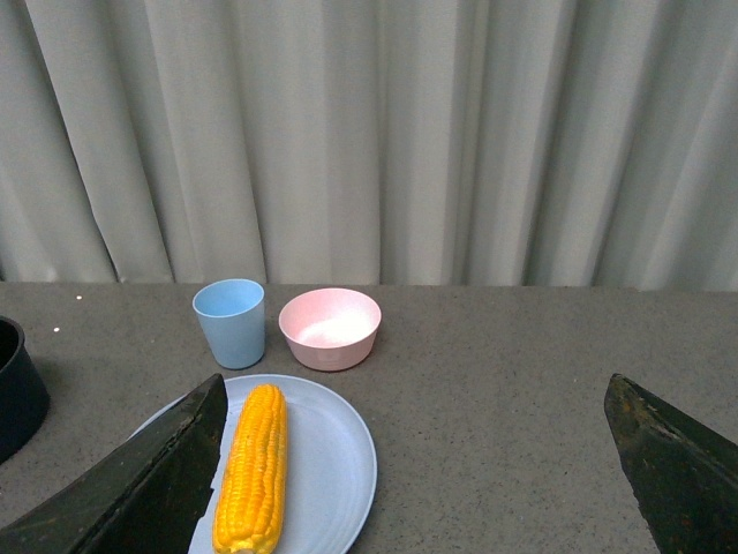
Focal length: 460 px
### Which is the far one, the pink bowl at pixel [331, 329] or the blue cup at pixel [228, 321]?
Comparing the pink bowl at pixel [331, 329] with the blue cup at pixel [228, 321], the object at greater depth is the pink bowl.

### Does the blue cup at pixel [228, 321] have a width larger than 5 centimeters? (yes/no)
yes

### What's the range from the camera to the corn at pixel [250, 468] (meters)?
Looking through the camera, the corn at pixel [250, 468] is about 0.350 meters away.

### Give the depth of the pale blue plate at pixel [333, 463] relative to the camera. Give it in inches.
The depth of the pale blue plate at pixel [333, 463] is 15.9 inches.

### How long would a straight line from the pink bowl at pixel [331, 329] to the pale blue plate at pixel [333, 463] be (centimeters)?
Straight-line distance, the pink bowl at pixel [331, 329] to the pale blue plate at pixel [333, 463]: 20.8 centimeters.

